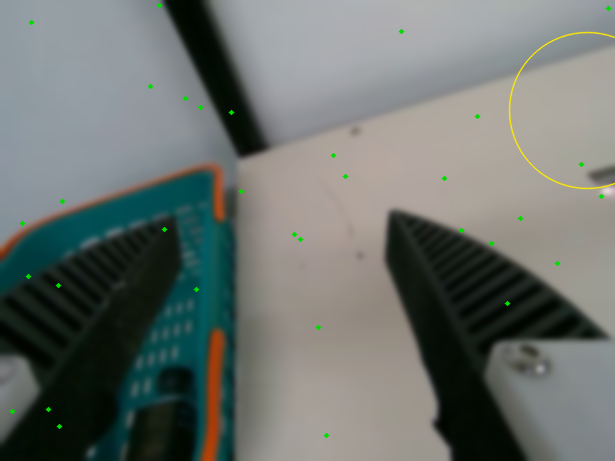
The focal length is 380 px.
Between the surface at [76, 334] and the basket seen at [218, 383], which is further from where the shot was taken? basket seen at [218, 383]
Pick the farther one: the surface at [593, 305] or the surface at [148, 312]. surface at [593, 305]
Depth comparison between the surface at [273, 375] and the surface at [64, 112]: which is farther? surface at [64, 112]
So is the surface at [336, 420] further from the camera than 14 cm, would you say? yes
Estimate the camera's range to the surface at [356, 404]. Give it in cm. 28.4
